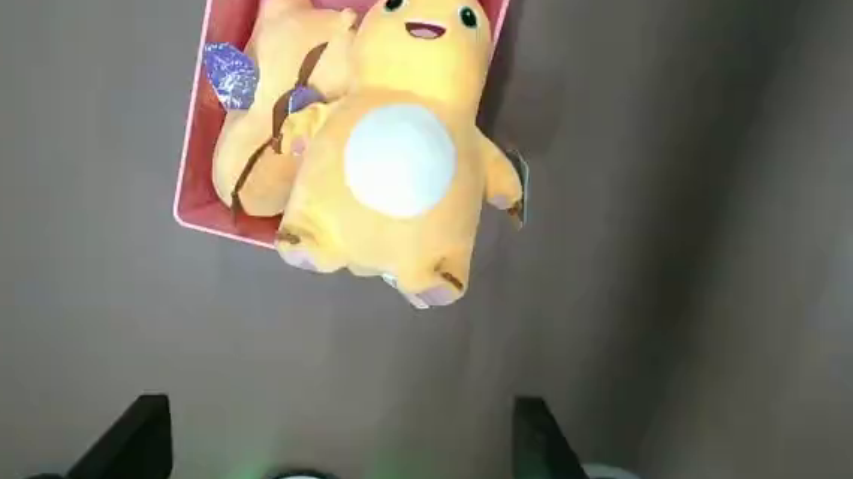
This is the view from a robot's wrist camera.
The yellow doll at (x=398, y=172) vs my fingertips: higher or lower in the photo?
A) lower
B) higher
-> B) higher
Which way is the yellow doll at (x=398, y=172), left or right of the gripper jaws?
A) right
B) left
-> A) right
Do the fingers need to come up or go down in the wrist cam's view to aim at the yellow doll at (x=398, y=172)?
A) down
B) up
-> B) up
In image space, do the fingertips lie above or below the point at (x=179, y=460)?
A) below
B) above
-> B) above
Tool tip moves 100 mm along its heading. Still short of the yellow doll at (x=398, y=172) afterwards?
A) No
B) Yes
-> B) Yes
